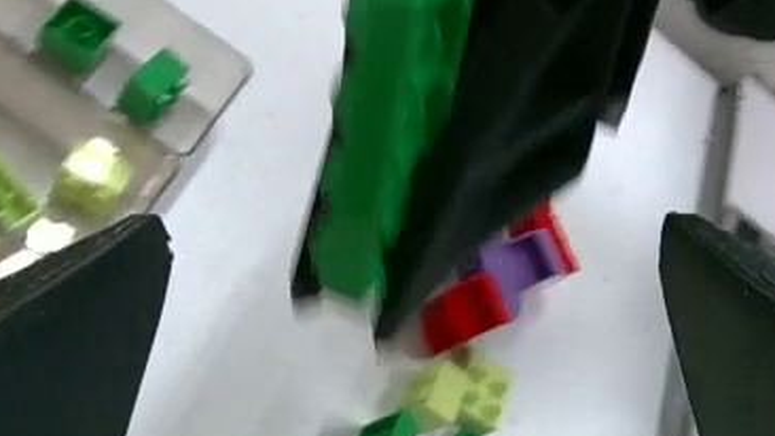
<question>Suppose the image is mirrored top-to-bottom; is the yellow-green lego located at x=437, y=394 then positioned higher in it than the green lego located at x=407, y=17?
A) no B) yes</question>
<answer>B</answer>
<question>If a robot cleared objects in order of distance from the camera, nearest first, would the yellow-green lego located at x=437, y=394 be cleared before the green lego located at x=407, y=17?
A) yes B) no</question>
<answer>B</answer>
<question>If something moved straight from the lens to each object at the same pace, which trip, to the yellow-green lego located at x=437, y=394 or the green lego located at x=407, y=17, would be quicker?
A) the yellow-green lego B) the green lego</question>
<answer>B</answer>
